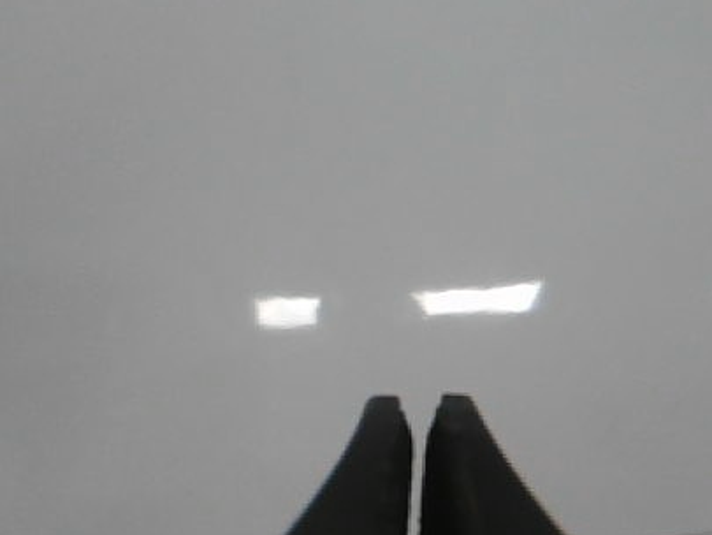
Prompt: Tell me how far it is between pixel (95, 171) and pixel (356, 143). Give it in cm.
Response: 8.5 cm.

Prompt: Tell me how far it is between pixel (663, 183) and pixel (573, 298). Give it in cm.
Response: 5.7 cm.

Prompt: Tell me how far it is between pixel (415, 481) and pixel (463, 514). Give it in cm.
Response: 19.3 cm.

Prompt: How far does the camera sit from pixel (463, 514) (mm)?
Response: 84 mm.

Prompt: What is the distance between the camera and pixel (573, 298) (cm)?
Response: 31.2 cm.

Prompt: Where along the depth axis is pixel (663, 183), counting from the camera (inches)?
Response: 12.6 in.

